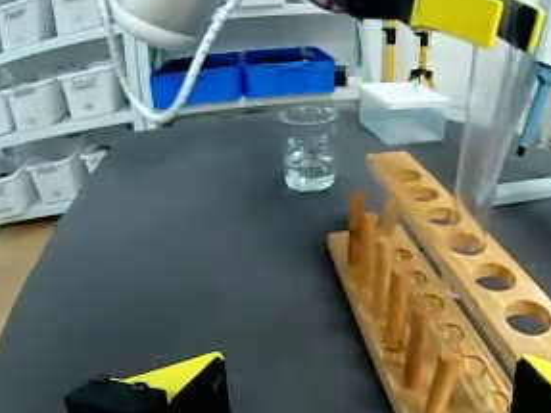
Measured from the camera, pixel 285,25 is 7.2ft away.
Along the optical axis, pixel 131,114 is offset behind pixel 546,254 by 4.9ft.
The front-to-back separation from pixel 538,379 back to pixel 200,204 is 1.2ft.
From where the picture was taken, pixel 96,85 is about 5.6ft away.
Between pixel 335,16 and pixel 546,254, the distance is 7.2ft.
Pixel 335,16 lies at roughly 7.2ft from the camera.
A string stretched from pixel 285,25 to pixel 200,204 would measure 6.7ft.
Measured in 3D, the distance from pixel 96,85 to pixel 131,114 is 0.7ft.
